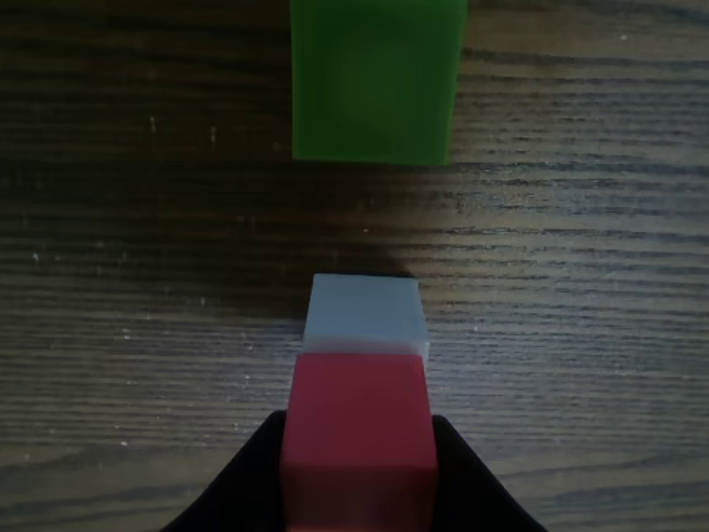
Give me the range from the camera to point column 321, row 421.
8.1 cm.
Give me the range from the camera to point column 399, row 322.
10.2 cm.
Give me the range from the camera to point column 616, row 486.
15.5 cm.
